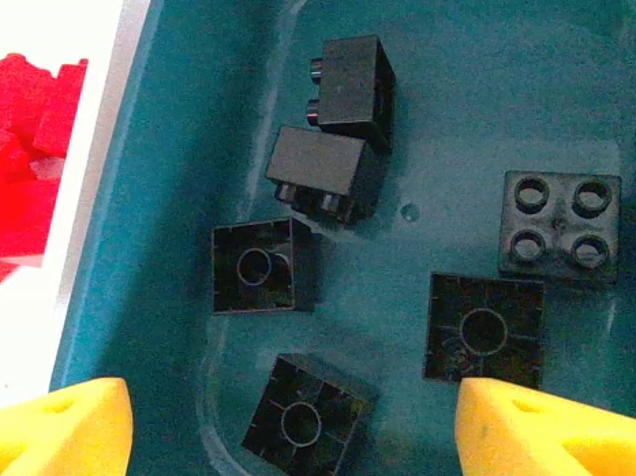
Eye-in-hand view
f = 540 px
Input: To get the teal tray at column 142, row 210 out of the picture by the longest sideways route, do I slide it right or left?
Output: right
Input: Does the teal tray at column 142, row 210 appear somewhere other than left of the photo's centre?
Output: no
